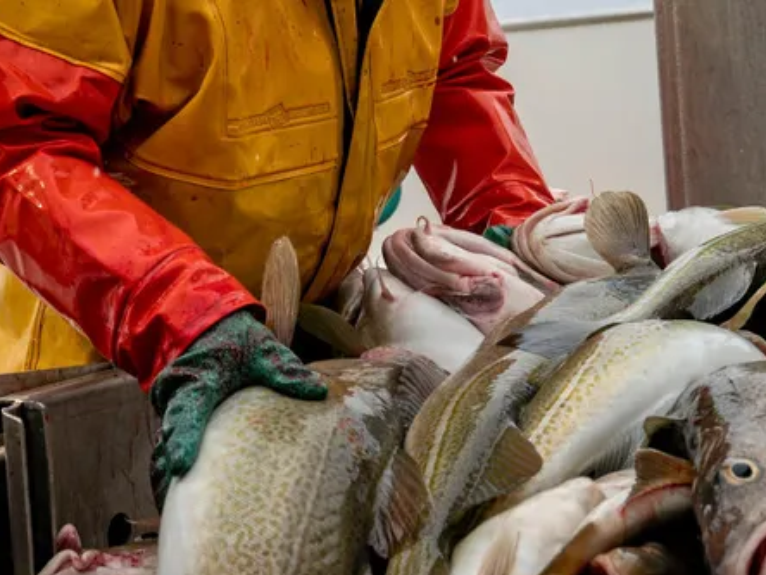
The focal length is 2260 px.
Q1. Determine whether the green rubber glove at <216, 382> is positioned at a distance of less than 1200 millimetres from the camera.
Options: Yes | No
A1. No

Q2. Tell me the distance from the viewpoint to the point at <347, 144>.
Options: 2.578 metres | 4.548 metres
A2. 2.578 metres

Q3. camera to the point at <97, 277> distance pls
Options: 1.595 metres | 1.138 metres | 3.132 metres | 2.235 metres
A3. 2.235 metres

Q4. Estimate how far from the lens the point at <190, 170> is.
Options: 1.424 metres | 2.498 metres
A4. 2.498 metres

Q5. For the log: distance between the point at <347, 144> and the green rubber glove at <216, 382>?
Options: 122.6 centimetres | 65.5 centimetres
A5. 65.5 centimetres

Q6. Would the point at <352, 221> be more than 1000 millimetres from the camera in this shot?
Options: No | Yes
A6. Yes

